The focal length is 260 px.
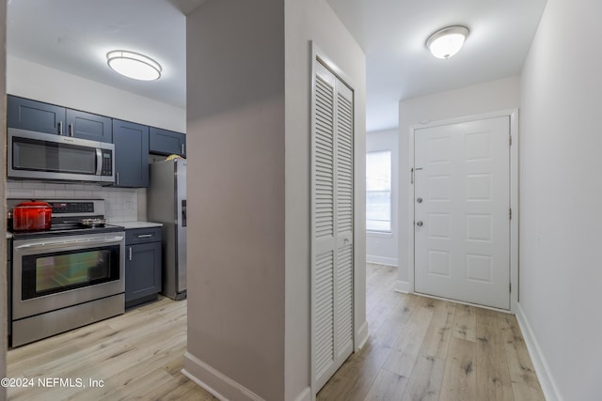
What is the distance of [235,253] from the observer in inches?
59.7

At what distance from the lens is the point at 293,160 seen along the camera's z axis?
54.1 inches

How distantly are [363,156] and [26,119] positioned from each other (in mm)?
3082

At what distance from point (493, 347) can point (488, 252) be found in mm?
1136

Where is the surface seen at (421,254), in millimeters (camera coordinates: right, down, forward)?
(1541, 696, 3303)

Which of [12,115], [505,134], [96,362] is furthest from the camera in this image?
[505,134]

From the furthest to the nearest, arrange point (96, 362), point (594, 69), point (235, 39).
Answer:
point (96, 362)
point (235, 39)
point (594, 69)

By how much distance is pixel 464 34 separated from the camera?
200 centimetres

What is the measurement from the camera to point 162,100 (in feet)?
11.5

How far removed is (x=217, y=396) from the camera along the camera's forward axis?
1.57 meters

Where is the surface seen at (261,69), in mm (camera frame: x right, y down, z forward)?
(-210, -703, 1394)

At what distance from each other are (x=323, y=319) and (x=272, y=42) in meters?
1.66

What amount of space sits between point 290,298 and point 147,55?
2.52 metres

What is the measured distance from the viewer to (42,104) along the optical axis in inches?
97.0

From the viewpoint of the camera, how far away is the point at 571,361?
4.21 ft

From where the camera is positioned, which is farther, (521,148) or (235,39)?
(521,148)

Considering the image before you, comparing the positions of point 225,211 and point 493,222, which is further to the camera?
point 493,222

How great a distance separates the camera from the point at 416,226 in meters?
3.35

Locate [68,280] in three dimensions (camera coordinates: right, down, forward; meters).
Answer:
(-2.15, 0.74, 2.39)

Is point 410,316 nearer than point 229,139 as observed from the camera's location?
No

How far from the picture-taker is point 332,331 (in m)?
1.78

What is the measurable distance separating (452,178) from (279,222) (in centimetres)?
264

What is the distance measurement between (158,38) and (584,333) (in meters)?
3.24
